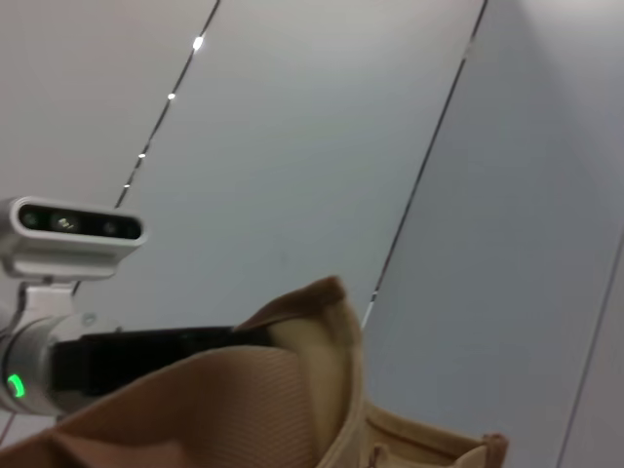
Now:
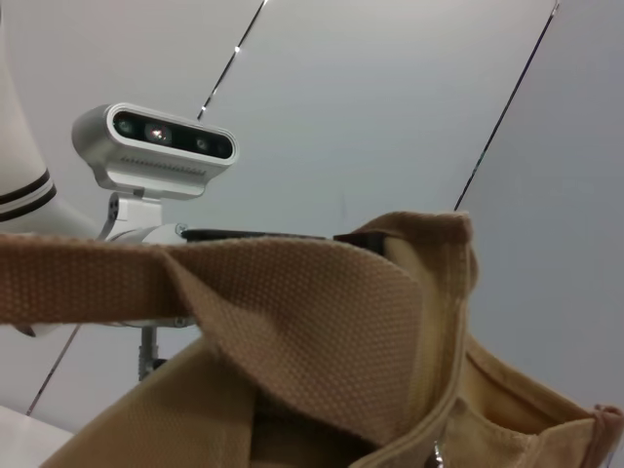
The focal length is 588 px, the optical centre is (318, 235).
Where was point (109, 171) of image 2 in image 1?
[17, 261]
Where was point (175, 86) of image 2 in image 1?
[97, 153]
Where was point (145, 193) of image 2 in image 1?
[55, 279]
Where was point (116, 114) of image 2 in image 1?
[21, 208]
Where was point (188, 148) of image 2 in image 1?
[96, 233]
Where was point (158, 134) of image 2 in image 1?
[64, 222]
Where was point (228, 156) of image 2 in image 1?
[138, 236]
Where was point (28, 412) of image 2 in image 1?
out of view
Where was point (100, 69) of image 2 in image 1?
[19, 141]
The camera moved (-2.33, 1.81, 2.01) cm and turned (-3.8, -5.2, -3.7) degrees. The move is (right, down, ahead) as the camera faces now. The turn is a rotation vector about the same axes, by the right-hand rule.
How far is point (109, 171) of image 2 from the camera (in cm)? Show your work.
Same point in image 1: (17, 261)
Lens distortion: small
With the camera's turn undone = (17, 261) rotated by (3.8, 5.2, 3.7) degrees = (82, 205)
Shift in y = 205 - 171 = 34 px
Pixels from centre = 205 - 235 = -30 px
Depth = (focal length * move down - pixels from centre * move ahead) / shift = (588 * 1.81 - (-30) * 2.01) / 34 = (1064.28 - (-60.3)) / 34 = 1124.58 / 34 = 33.1 cm
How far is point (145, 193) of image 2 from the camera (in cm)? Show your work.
Same point in image 1: (55, 279)
Lens distortion: small
With the camera's turn undone = (55, 279) rotated by (3.8, 5.2, 3.7) degrees = (116, 224)
Shift in y = 224 - 193 = 31 px
Pixels from centre = 224 - 235 = -11 px
Depth = (focal length * move down - pixels from centre * move ahead) / shift = (588 * 1.81 - (-11) * 2.01) / 31 = (1064.28 - (-22.11)) / 31 = 1086.39 / 31 = 35.0 cm
